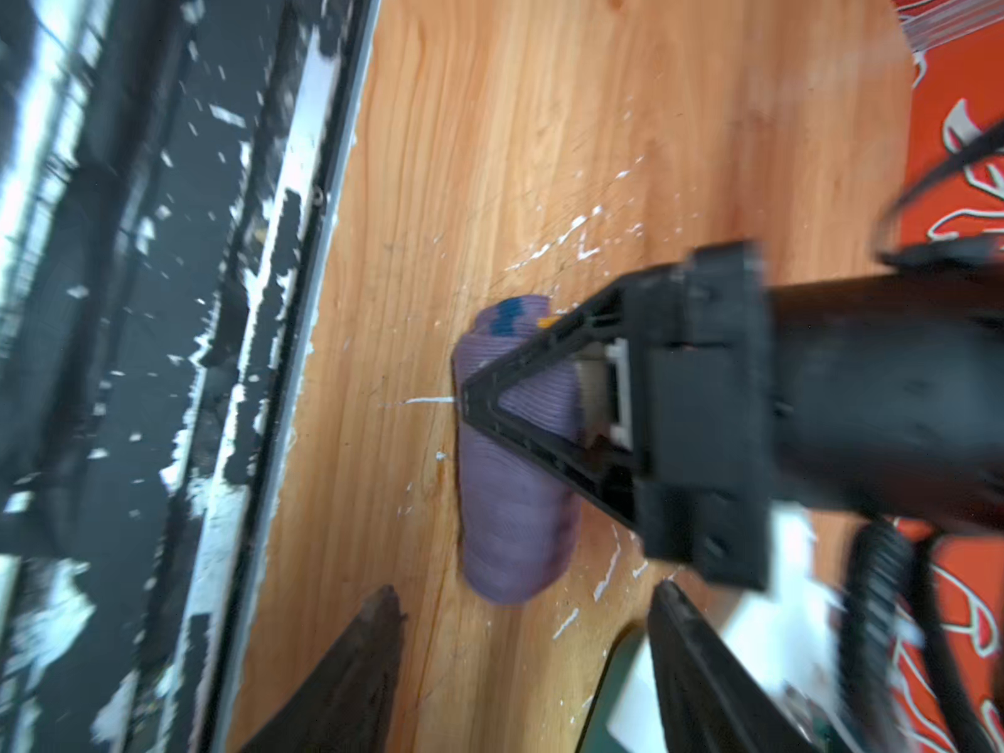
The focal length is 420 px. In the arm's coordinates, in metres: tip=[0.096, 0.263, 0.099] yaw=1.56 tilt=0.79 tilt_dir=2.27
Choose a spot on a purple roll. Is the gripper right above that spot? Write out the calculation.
Purple roll: at (519, 508)
Where the gripper would land: (388, 507)
Offset right in the picture ≈ 0.030 m
Offset up in the picture ≈ 0.004 m
Picture right, in the arm's axes = (cos(yaw), sin(yaw)) = (cos(1.56), sin(1.56)) = (0.011, 1.000)
Picture up, in the arm's axes = (-sin(yaw), cos(yaw)) = (-1.000, 0.011)
Move = offset right × picture right + offset up × picture up = 0.030 × (0.011, 1.000) + 0.004 × (-1.000, 0.011) = (-0.004, 0.030) m
Target = tip + move = (0.096, 0.263) + (-0.004, 0.030) = (0.092, 0.293) m
Length of the move = √((-0.004)² + 0.030²) = 0.030 m
Lined up (within 0.02 m)? 0.030 ≥ 0.02, so no
